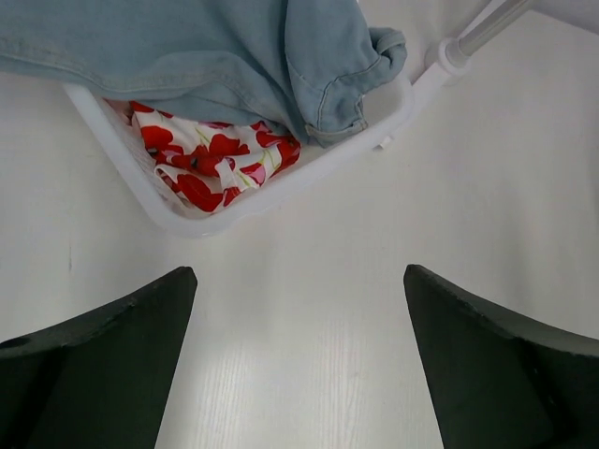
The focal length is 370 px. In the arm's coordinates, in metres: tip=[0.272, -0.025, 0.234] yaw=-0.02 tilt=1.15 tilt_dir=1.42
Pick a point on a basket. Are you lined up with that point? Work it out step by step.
Basket: at (187, 219)
Where the gripper would land if it went straight down: (238, 300)
Error right in the image ≈ -0.049 m
Error up in the image ≈ 0.051 m
Image right, in the arm's axes = (cos(yaw), sin(yaw)) = (cos(-0.02), sin(-0.02)) = (1.000, -0.020)
Image up, in the arm's axes = (-sin(yaw), cos(yaw)) = (0.020, 1.000)
Move = error right × image right + error up × image up = -0.049 × (1.000, -0.020) + 0.051 × (0.020, 1.000) = (-0.048, 0.052) m
New position = tip + move = (0.272, -0.025) + (-0.048, 0.052) = (0.224, 0.027) m
Length of the move = √((-0.048)² + 0.052²) = 0.071 m
Lined up (within 0.02 m)? 0.071 ≥ 0.02, so no
